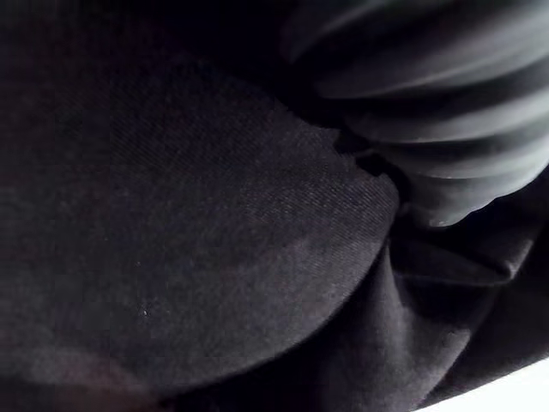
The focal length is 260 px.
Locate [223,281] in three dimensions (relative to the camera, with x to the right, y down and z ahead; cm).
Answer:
(-1.5, 1.8, 6.8)

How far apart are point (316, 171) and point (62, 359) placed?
0.08 meters

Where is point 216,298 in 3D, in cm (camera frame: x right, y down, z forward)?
(-1.8, 2.3, 7.1)

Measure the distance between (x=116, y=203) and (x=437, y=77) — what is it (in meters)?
0.07

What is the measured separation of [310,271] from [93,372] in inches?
2.50

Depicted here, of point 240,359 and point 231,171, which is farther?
point 240,359

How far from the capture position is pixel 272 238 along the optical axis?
66mm

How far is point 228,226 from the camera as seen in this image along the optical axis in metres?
0.06

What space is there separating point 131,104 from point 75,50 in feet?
0.04

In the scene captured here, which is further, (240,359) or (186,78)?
(240,359)

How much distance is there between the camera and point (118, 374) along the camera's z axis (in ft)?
0.23

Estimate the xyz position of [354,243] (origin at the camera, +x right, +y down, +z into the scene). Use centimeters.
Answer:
(2.0, 0.8, 7.2)

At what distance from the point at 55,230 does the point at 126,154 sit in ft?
0.07

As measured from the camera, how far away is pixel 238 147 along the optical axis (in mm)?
56

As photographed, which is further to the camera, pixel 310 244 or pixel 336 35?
pixel 310 244

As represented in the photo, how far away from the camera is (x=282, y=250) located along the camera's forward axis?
0.224 ft

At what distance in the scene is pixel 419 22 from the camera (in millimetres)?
47

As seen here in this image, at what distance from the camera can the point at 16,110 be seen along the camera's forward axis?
0.146 feet

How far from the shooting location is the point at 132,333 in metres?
0.07

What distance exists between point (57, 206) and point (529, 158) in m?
0.09

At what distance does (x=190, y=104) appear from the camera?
1.98 inches
